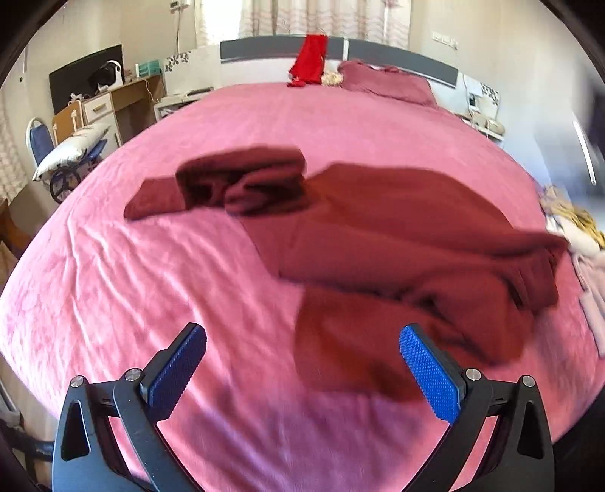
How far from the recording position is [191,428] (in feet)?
0.429

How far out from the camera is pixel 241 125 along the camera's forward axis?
1.780 ft

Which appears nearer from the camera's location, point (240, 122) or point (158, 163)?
point (158, 163)

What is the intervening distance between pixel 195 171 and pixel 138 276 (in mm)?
138

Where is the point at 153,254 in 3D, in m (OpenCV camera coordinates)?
(-0.184, -0.003, 0.243)

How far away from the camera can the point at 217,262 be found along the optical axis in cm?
24.1

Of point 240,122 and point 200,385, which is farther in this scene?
point 240,122

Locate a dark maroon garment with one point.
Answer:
(397, 242)

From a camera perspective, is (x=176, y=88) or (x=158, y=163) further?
(x=176, y=88)

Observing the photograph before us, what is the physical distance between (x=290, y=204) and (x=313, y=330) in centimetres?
13.6

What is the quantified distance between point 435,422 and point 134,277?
34.3 centimetres

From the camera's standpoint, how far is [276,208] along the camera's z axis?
25.2 cm

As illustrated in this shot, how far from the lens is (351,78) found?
123.3cm

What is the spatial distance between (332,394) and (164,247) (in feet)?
0.806

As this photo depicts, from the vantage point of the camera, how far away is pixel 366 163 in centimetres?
39.8

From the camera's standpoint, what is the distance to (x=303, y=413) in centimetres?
15.0

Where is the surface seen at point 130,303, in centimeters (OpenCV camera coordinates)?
(-18.8, 5.1, 19.9)

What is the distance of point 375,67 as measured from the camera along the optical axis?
125.3cm
